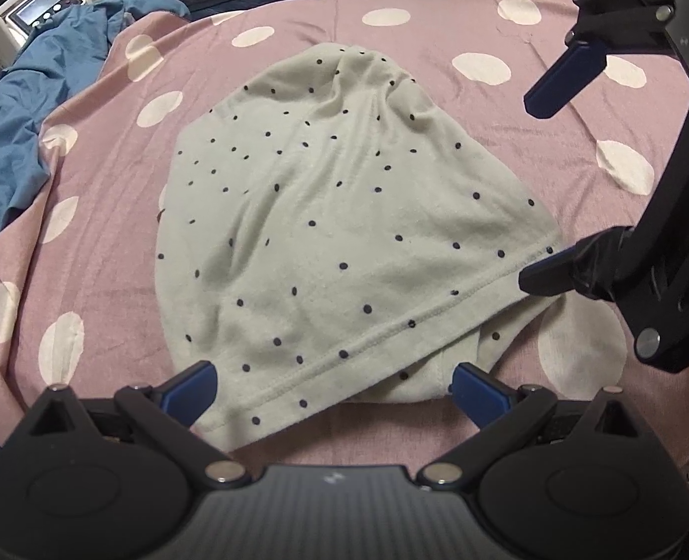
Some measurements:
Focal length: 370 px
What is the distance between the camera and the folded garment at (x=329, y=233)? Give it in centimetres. 18.0
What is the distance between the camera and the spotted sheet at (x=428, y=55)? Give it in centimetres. 34.8
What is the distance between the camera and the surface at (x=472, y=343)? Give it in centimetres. 16.2
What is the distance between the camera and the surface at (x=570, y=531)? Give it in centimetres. 4.0
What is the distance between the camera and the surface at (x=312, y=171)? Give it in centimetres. 20.3
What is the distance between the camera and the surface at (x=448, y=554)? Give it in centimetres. 4.1
